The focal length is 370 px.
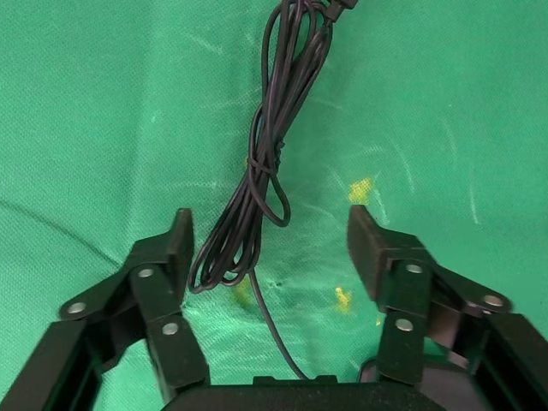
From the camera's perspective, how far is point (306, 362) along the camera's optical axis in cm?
19.0

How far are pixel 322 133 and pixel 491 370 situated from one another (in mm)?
116

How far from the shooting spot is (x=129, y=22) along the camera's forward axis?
0.149m

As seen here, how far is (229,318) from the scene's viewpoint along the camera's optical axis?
0.175m

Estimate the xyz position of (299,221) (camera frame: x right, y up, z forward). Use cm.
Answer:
(1.2, -0.8, 18.0)

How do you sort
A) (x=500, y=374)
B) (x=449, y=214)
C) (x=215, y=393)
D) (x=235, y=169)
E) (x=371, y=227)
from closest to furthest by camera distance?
(x=215, y=393) → (x=500, y=374) → (x=371, y=227) → (x=235, y=169) → (x=449, y=214)

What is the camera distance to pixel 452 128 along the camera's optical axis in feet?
0.652

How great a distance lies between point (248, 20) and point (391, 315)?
0.133m

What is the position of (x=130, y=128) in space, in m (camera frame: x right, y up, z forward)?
(-0.060, 0.032, 0.153)

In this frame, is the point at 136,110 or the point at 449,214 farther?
the point at 449,214

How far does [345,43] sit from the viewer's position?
17.6 cm

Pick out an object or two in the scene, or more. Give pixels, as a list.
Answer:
- cord (260,171)

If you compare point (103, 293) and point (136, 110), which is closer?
point (103, 293)

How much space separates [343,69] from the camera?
177 mm

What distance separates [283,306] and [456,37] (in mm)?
159

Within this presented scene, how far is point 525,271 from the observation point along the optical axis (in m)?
0.225

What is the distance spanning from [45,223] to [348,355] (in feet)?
0.521

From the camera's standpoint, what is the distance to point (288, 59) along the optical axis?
15.1 cm
